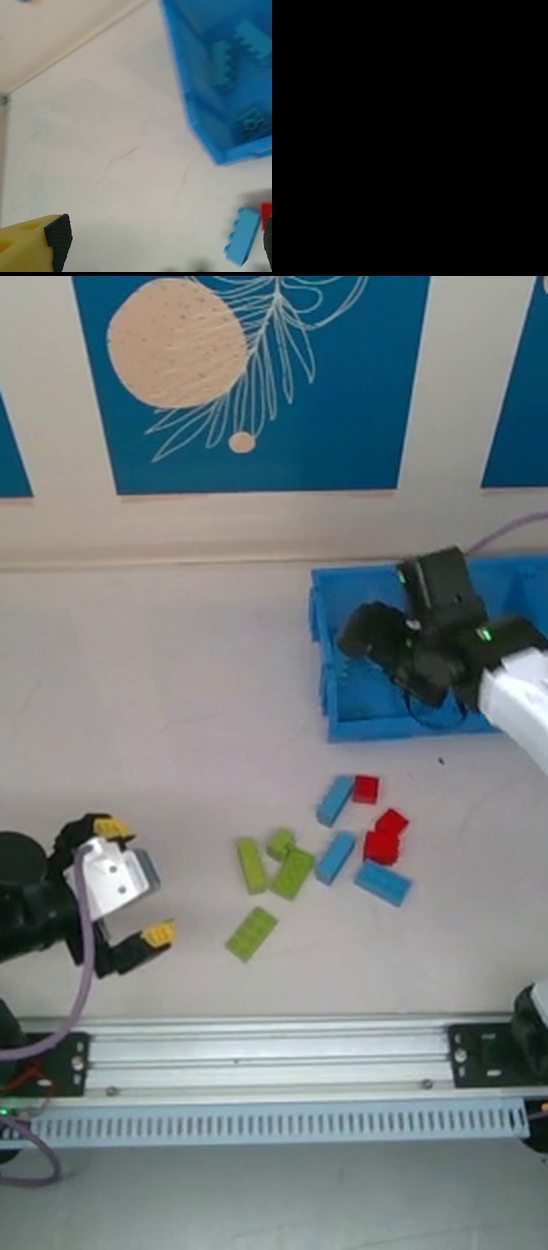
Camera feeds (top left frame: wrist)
fingers to the loose light blue brick at (243, 233) forward along the tool axis - 124 mm
hand-cam up/down offset from the tool axis to the loose light blue brick at (243, 233) - 140 mm down
fingertip-to-loose light blue brick at (243, 233) lateral offset - 88 mm to the right
